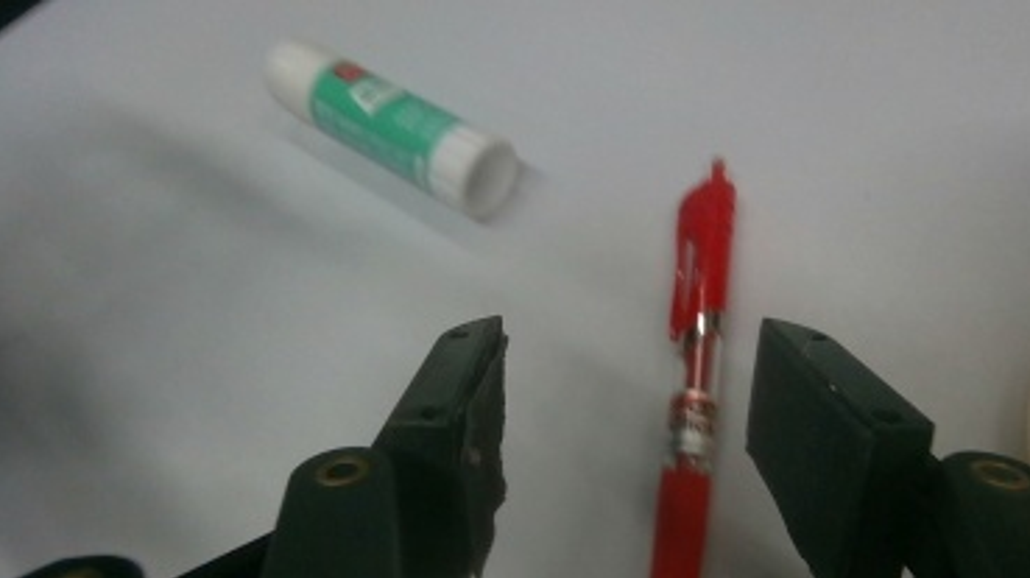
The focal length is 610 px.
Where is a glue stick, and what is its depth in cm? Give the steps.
Pixel: (394, 127)
Opposite edges: (370, 160), (409, 89)
Span in the image = √((409 - 370)² + (160 - 89)²) = 81 px
Physical span ≈ 2.5 cm
Depth = focal length · physical span / span in the image = 610 · 2.5 / 81 = 18.8 cm
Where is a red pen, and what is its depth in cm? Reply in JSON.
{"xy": [690, 462], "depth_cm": 14.3}
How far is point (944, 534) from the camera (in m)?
0.063
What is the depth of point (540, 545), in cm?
14.8
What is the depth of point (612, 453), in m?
0.155
